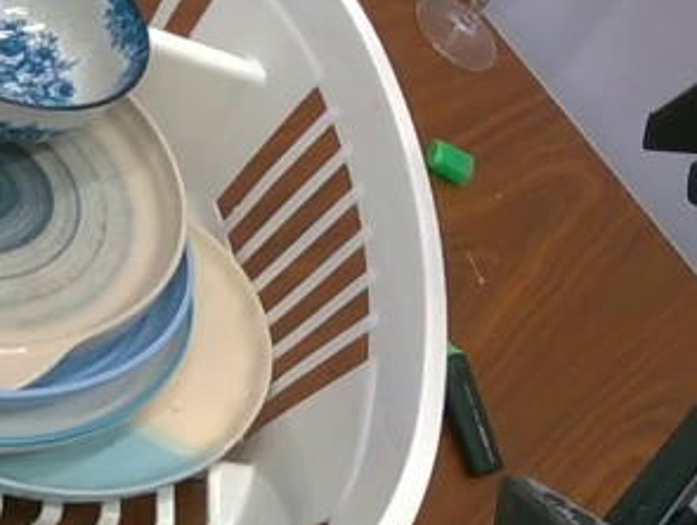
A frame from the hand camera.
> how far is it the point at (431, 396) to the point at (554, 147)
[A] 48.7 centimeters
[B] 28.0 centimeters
A
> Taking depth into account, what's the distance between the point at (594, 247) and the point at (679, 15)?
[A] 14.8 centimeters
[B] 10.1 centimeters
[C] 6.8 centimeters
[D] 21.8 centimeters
D
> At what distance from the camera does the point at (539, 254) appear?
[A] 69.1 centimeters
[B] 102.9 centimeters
A
